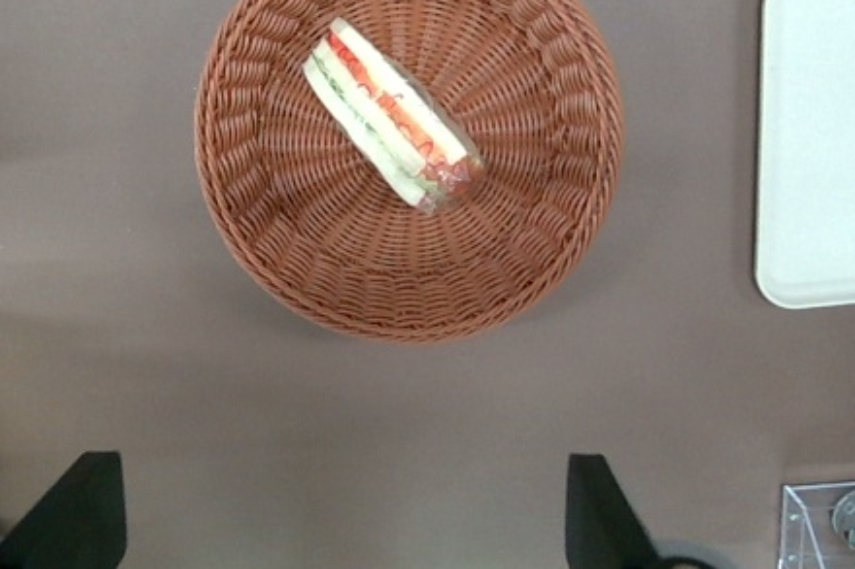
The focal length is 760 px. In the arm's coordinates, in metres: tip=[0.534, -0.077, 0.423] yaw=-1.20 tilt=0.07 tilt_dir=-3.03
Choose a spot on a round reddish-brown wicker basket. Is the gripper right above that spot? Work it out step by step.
Round reddish-brown wicker basket: pixel (504, 47)
Where the gripper would land: (393, 194)
Offset right in the picture: about 0.077 m
Offset up in the picture: about 0.084 m
Picture right, in the arm's axes = (cos(yaw), sin(yaw)) = (cos(-1.20), sin(-1.20)) = (0.362, -0.932)
Picture up, in the arm's axes = (-sin(yaw), cos(yaw)) = (0.932, 0.362)
Move = offset right * picture right + offset up * picture up = 0.077 * (0.362, -0.932) + 0.084 * (0.932, 0.362) = (0.106, -0.041) m
Goal = tip + move = (0.534, -0.077) + (0.106, -0.041) = (0.640, -0.118) m
Distance to move = sqrt(0.106^2 + (-0.041)^2) = 0.114 m
Lined up (within 0.02 m)? 0.114 >= 0.02, so no
